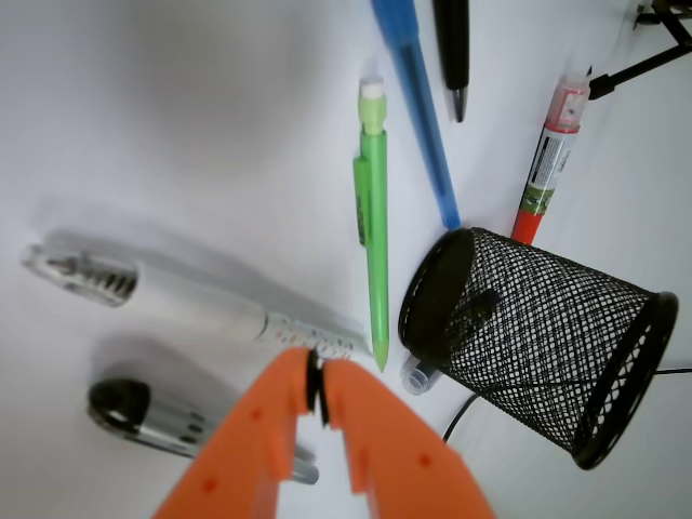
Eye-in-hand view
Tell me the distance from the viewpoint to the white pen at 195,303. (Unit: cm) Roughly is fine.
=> It's roughly 8 centimetres from the lens.
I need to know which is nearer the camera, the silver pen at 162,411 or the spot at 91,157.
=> The spot at 91,157 sits closer.
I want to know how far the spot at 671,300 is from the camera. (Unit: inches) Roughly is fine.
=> Around 6 inches.
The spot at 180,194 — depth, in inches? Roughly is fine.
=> I'd say 3 inches.
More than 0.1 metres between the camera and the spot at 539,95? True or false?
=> true
